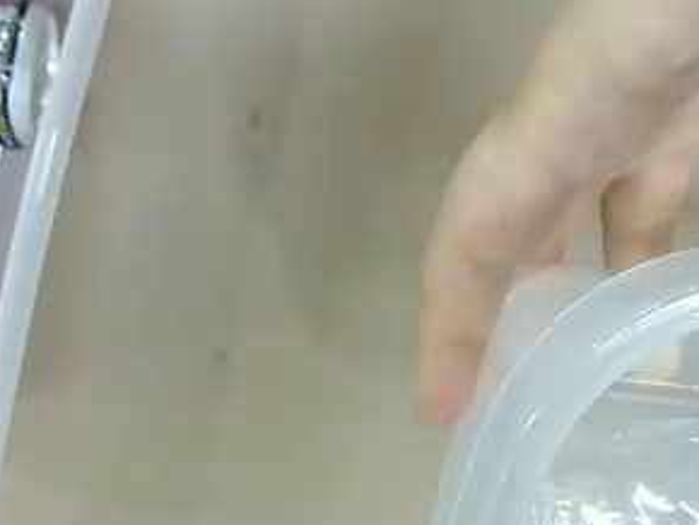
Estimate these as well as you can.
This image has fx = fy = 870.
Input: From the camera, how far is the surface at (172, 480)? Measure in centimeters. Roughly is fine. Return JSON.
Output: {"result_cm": 34}
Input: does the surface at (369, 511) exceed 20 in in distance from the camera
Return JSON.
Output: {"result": false}
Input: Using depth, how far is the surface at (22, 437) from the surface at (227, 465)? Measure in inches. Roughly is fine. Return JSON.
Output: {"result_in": 3}
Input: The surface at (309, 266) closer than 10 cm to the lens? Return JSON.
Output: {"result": false}
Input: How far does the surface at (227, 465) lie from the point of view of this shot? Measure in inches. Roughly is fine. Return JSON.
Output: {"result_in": 13}
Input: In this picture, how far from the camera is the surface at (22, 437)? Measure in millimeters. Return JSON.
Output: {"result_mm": 332}
